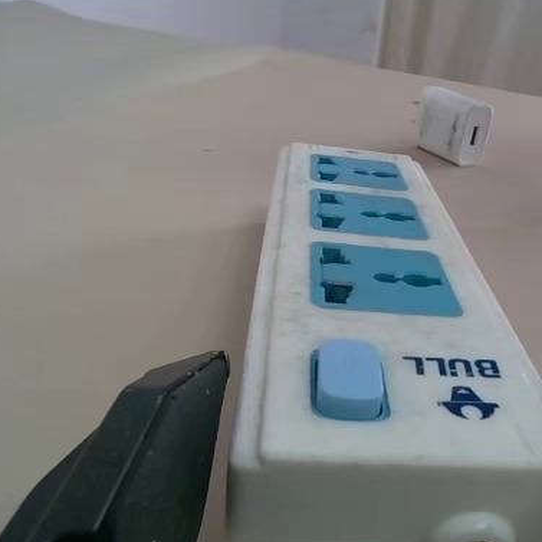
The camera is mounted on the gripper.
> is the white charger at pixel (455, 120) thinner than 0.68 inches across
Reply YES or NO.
NO
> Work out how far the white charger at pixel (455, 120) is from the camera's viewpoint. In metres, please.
0.318
